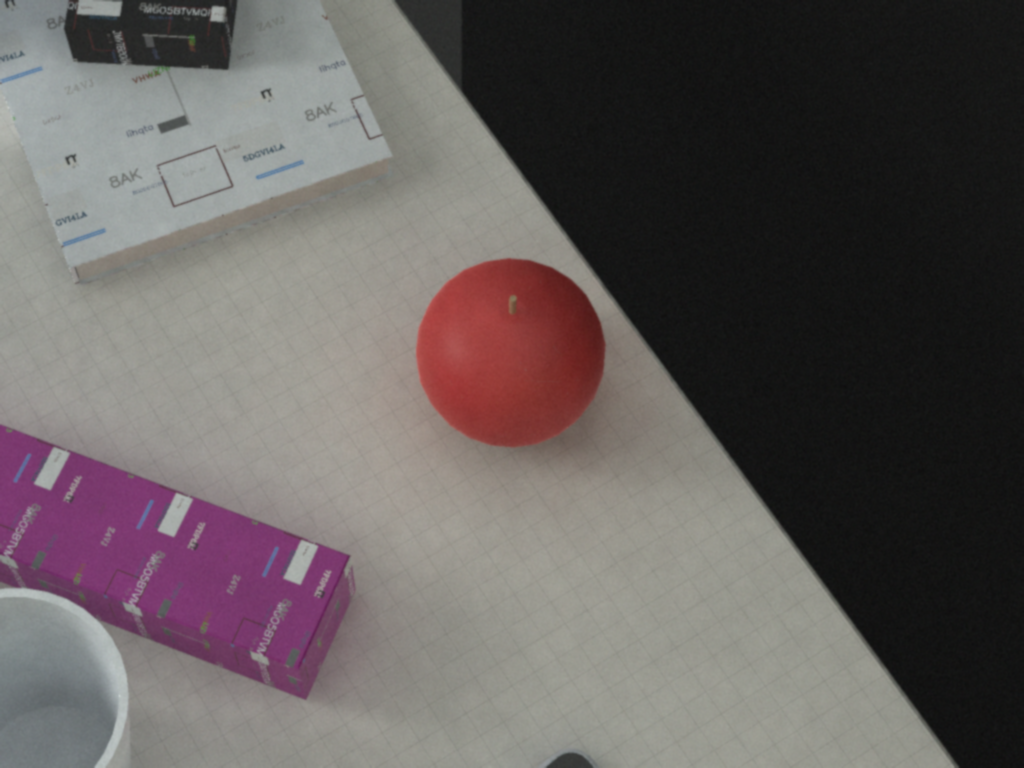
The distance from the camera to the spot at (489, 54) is 154.7 centimeters.
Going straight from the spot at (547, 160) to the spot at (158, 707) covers 86.5 centimeters.
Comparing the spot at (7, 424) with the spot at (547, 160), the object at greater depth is the spot at (547, 160).
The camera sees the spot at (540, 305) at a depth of 75.3 centimeters.
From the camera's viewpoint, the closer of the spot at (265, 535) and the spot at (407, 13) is the spot at (265, 535).
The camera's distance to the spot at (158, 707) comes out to 75.1 centimeters.
